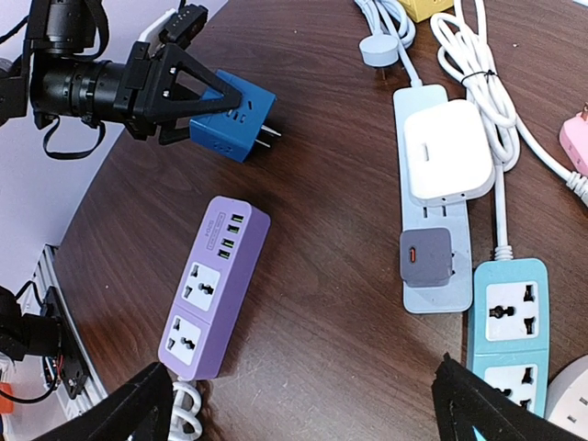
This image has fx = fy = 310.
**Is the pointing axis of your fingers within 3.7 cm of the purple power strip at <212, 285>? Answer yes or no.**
No.

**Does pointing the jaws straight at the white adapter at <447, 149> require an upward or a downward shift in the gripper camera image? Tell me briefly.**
Up, as the camera sees it.

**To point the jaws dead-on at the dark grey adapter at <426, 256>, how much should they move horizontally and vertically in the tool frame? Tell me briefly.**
About 6.5 cm right and 0.7 cm up.

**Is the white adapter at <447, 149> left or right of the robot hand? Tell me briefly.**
From what I can see, right.

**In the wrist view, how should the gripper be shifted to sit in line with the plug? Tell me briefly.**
Move the gripper 4.5 cm left and 6.5 cm up.

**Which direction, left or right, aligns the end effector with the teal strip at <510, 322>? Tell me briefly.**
Looks like right.

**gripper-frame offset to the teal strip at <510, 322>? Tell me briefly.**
It's 12.2 cm right, 2.7 cm down and 4.7 cm forward.

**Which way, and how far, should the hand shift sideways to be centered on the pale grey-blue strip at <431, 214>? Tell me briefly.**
About 8.4 cm right, I think.

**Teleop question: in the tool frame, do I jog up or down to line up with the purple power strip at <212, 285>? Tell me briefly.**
Shift down.

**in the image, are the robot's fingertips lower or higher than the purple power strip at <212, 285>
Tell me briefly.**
In the image, the robot's fingertips appear lower than the purple power strip at <212, 285>.

